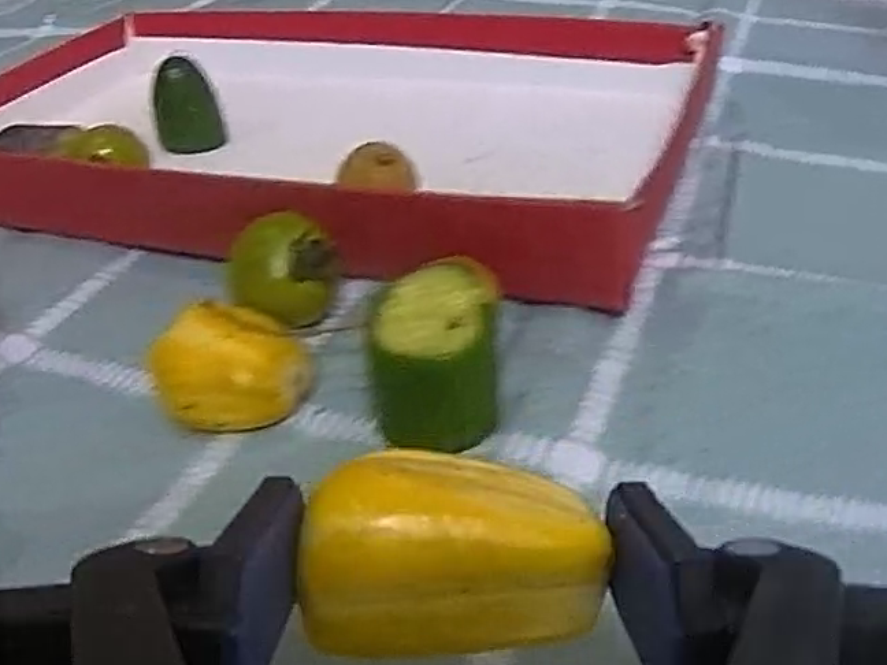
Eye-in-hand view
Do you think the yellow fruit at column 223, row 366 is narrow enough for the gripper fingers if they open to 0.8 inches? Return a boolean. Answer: False
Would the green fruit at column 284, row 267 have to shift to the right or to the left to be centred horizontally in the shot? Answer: Right.
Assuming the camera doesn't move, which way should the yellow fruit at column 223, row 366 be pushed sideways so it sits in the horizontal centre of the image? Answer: Right.
